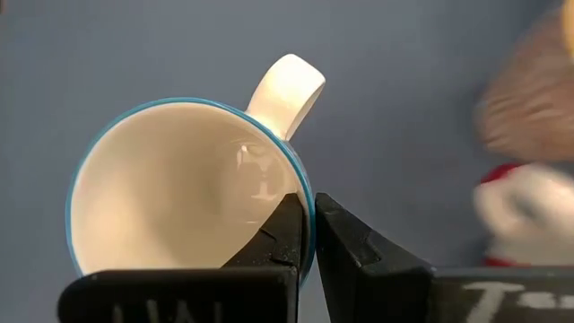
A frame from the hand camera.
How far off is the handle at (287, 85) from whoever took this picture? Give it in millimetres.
106 mm.
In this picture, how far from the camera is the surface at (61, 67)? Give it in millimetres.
285 mm.
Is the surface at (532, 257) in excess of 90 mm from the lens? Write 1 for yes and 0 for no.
1
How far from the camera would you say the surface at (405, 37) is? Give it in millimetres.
231 mm.
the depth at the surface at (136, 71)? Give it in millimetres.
269 mm.
